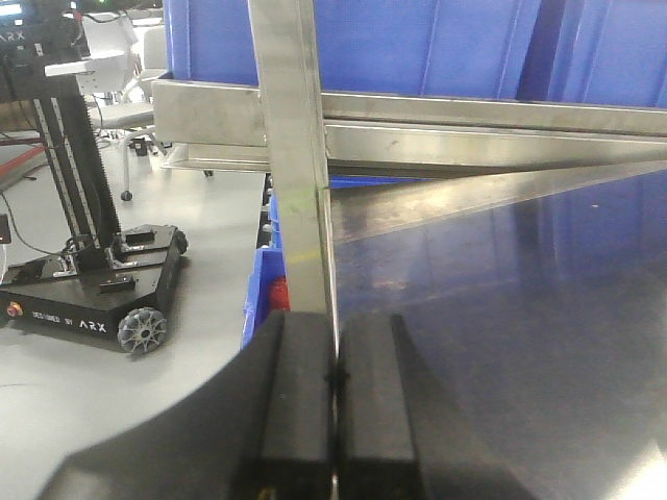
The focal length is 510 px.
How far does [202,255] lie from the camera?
6.809ft

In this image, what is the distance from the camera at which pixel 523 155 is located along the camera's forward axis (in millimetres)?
611

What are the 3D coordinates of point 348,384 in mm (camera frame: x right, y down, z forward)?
(4, 27, 87)

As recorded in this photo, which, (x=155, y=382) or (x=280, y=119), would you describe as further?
(x=155, y=382)

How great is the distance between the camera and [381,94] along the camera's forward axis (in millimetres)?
625

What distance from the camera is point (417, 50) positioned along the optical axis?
63.9cm

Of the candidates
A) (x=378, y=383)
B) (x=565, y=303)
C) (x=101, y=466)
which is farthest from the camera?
(x=565, y=303)

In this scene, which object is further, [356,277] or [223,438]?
[356,277]

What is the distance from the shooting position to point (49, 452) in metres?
1.205

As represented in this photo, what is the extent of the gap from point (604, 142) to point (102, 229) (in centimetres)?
145.0

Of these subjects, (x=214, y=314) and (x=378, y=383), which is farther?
(x=214, y=314)

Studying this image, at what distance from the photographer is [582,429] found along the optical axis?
27.0 cm

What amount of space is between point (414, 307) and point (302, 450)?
300 mm

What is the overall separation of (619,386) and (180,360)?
1349 millimetres

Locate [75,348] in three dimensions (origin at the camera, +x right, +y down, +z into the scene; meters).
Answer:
(-0.749, 0.368, 1.563)

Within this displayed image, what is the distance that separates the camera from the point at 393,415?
3.07 inches

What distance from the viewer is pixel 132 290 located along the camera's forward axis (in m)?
1.634

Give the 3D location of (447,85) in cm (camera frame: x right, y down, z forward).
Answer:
(15.9, -18.1, 66.2)

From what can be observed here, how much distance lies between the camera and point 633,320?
1.154 ft

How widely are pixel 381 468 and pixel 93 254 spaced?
1780 millimetres

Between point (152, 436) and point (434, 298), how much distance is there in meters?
0.324

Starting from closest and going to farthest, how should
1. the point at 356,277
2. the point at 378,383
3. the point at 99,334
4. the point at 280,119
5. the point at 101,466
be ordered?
the point at 101,466 < the point at 378,383 < the point at 356,277 < the point at 280,119 < the point at 99,334

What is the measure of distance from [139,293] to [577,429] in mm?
1522
